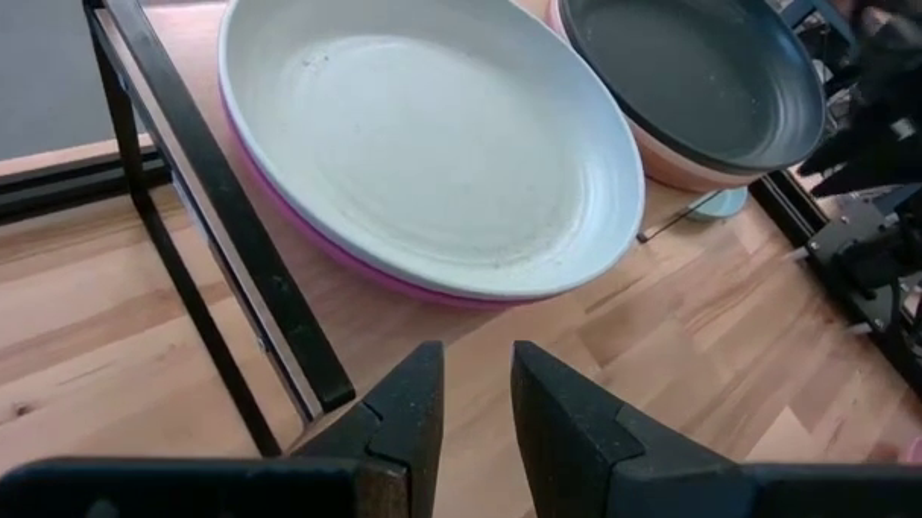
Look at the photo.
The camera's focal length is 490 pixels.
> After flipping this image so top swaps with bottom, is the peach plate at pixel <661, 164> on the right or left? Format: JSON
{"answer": "right"}
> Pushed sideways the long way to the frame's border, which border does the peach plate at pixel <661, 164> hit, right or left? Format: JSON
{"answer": "left"}
